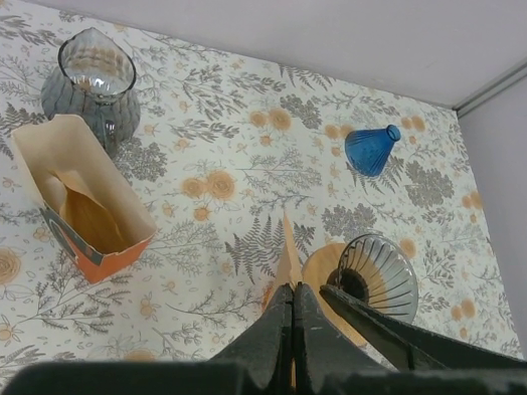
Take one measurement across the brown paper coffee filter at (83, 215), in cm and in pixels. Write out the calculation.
Real size: about 3.2 cm
Edge pixels: (71, 226), (98, 203)
Size in the image = sqrt((98 - 71)^2 + (226 - 203)^2) = 35 px
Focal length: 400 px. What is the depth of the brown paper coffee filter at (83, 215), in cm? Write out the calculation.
Depth = focal length * real size / size in the image = 400 * 3.2 / 35 = 36.6 cm
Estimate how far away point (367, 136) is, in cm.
70.3
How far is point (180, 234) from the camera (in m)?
0.518
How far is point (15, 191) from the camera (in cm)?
43.3
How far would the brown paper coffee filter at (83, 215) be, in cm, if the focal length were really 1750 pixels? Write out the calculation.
Depth = focal length * real size / size in the image = 1750 * 3.2 / 35 = 160.0 cm
